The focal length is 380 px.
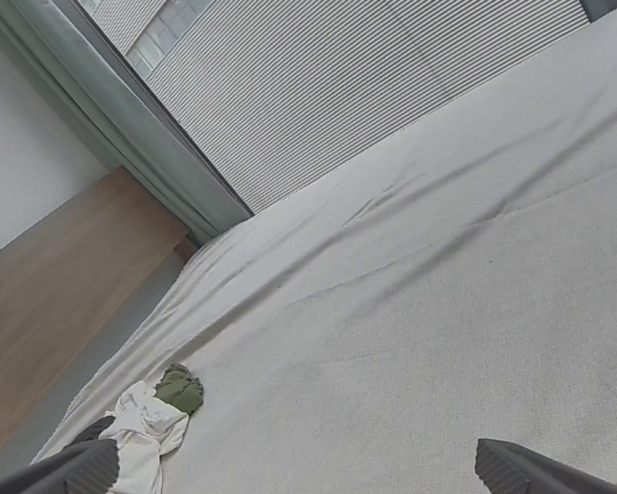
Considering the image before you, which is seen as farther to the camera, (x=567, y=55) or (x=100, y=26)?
(x=100, y=26)

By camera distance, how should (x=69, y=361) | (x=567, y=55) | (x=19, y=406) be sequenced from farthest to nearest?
1. (x=69, y=361)
2. (x=19, y=406)
3. (x=567, y=55)

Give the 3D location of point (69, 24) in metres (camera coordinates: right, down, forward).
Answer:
(-0.850, -0.806, 1.091)

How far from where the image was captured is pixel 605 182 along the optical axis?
323mm

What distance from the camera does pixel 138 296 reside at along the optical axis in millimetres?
1251

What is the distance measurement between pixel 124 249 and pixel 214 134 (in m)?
0.528

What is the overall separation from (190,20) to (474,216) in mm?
1159

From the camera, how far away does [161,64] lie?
1233 mm

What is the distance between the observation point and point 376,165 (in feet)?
2.899

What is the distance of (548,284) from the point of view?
0.288 metres

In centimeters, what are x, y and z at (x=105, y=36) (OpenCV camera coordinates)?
(-76.9, -81.4, 122.3)

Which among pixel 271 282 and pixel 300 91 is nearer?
pixel 271 282

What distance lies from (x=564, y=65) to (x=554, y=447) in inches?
29.23

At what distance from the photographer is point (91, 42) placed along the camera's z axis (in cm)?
117.1

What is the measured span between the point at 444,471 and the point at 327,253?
44.3 cm

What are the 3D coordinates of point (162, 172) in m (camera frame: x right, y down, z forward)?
(-0.540, -0.278, 1.332)

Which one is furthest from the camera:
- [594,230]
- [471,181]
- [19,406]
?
[19,406]

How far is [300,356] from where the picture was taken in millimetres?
450

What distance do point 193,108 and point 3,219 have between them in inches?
29.89

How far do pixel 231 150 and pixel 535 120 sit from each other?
1056mm

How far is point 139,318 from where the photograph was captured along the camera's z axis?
3.975ft

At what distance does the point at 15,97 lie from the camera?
1.165 metres

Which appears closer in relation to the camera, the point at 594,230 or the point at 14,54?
the point at 594,230
